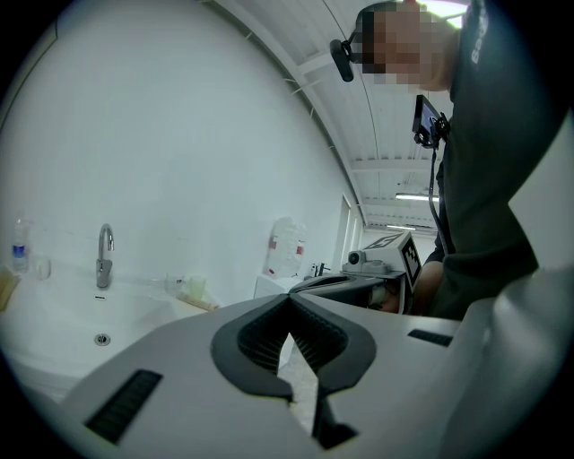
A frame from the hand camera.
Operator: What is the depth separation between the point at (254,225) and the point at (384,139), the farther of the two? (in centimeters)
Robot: Roughly 62.0 centimetres
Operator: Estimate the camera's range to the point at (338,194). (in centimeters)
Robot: Roughly 202.9 centimetres
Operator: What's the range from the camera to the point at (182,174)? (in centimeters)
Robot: Roughly 53.0 centimetres
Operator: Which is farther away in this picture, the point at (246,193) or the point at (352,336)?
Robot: The point at (246,193)
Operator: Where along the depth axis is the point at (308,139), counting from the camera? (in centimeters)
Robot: Roughly 132.4 centimetres
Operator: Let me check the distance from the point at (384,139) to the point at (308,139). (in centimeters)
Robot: Roughly 129.6 centimetres
